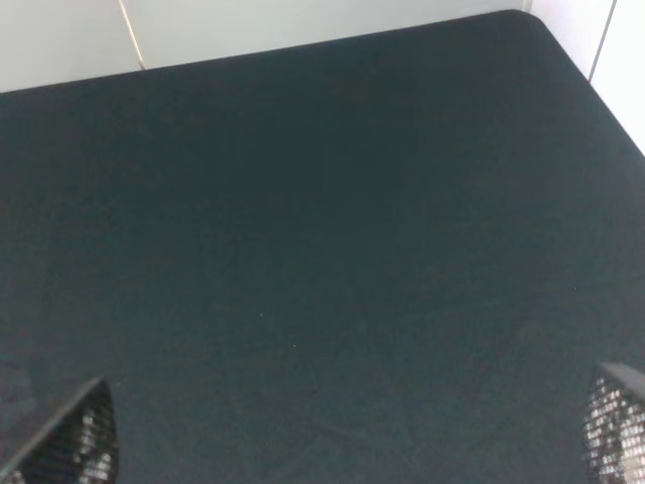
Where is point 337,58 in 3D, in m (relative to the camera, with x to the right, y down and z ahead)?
(0.018, -0.196, 0.638)

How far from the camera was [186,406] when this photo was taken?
40.0 cm

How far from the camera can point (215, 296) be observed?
456mm

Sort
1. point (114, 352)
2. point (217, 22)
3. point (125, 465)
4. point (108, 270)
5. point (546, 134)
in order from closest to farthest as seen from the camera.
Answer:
point (125, 465) < point (114, 352) < point (108, 270) < point (546, 134) < point (217, 22)

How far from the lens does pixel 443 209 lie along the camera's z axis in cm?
49.8

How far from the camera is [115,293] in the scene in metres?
0.465

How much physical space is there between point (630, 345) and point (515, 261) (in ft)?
0.313

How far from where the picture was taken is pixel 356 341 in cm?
42.3

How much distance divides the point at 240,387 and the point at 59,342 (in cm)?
13.9

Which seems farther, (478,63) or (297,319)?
(478,63)

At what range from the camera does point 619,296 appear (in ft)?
1.424

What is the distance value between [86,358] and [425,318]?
0.240 metres

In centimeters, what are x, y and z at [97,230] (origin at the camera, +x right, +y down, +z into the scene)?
(-18.5, -1.3, 50.8)

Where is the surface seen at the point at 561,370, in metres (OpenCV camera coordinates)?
(0.158, 0.081, 0.400)

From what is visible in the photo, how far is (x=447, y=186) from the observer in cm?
51.5

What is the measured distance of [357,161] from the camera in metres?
0.539

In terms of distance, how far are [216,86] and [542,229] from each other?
0.347 metres

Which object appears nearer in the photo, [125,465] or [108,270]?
[125,465]

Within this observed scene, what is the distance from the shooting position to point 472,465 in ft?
1.192

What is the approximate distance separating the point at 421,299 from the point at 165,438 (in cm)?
19.8

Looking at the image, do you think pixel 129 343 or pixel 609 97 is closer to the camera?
pixel 129 343

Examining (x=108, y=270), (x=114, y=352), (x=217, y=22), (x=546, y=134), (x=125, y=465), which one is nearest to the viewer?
(x=125, y=465)

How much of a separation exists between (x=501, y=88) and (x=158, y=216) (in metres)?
0.347
